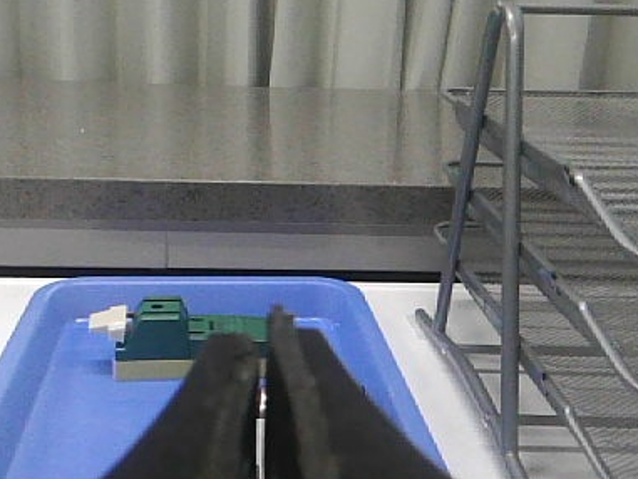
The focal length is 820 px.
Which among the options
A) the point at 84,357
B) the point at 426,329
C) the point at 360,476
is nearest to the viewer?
the point at 360,476

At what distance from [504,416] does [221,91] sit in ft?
2.749

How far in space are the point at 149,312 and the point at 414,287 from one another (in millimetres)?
288

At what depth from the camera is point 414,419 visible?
0.498 m

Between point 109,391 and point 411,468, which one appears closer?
point 411,468

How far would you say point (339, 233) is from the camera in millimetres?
763

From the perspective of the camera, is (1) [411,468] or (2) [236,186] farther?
(2) [236,186]

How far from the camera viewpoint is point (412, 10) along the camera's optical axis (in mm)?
1280

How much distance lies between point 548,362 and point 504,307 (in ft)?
0.416

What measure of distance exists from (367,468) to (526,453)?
1.564 feet

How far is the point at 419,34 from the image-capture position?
1284mm

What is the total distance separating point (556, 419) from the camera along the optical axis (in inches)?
20.88

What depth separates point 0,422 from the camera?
1.555 ft

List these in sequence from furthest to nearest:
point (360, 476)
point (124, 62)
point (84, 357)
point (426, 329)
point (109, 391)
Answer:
point (124, 62), point (426, 329), point (84, 357), point (109, 391), point (360, 476)

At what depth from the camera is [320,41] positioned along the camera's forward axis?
1.293 m

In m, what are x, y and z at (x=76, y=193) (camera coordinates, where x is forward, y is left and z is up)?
(0.719, 0.216, 0.041)

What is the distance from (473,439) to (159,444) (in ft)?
1.571

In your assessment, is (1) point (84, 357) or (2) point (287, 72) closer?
(1) point (84, 357)

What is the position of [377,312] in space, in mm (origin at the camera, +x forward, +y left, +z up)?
(716, -50, -62)

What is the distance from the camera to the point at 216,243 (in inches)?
29.77

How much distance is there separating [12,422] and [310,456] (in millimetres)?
454

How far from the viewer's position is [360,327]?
2.021ft

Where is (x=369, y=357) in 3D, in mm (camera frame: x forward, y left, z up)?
(577, -34, -81)
